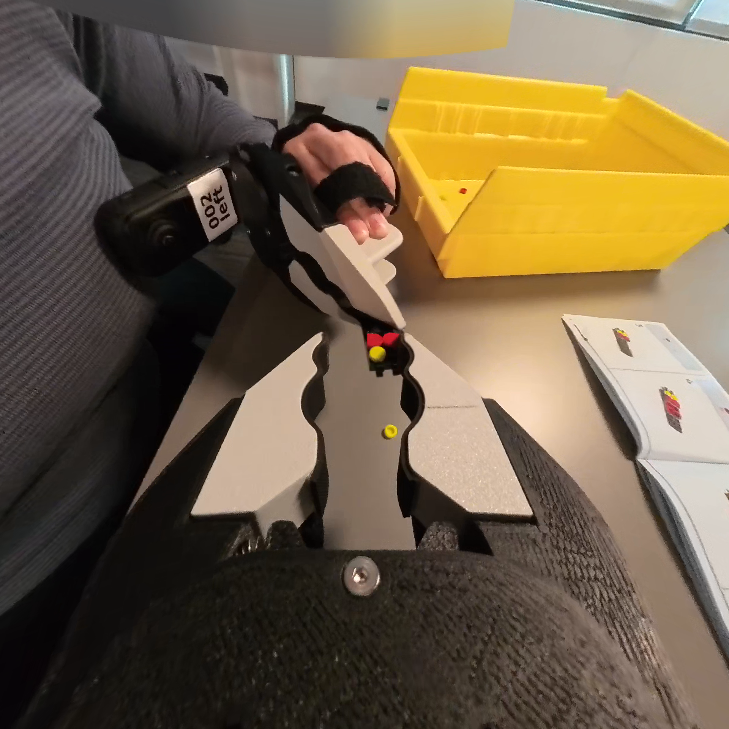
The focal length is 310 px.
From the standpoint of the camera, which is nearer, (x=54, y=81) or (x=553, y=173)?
(x=54, y=81)

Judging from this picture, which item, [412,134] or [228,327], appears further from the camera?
[412,134]

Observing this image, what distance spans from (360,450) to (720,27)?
11.526 ft

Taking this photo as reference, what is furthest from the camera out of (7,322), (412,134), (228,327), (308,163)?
(412,134)

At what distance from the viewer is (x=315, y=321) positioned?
0.24 meters

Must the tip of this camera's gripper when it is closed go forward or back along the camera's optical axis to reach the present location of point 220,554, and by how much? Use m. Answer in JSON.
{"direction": "back", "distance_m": 0.096}

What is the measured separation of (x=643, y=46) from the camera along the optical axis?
194.3cm

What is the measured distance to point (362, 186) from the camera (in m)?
0.17

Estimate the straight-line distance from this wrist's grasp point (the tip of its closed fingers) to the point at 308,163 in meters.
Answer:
0.12

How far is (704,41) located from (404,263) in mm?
3275

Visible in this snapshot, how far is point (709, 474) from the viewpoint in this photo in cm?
19.9

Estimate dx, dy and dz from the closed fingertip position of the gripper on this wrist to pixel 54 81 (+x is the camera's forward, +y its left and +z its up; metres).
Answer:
(0.003, 0.158, 0.131)

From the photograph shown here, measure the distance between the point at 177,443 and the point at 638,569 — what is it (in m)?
0.27

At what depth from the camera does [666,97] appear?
212.6cm

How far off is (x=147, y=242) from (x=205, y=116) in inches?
8.45

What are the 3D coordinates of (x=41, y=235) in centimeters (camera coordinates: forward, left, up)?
(14.5, 15.2, 6.1)

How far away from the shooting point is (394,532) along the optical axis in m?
0.17

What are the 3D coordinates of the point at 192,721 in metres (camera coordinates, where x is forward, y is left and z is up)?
(0.037, 0.021, -0.043)

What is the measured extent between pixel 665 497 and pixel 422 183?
0.29 m

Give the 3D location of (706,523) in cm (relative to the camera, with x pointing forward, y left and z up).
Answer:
(17.7, -19.8, -9.2)

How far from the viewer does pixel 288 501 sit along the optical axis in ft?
0.22

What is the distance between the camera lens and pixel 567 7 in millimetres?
1853

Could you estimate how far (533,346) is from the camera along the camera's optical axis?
0.837 feet

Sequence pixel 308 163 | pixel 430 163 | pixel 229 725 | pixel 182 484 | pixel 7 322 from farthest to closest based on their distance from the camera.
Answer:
pixel 430 163 → pixel 308 163 → pixel 7 322 → pixel 182 484 → pixel 229 725

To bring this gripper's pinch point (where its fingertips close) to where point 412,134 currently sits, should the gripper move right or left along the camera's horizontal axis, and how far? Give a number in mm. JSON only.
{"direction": "right", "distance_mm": 55}

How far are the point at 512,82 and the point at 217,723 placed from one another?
1.602 ft
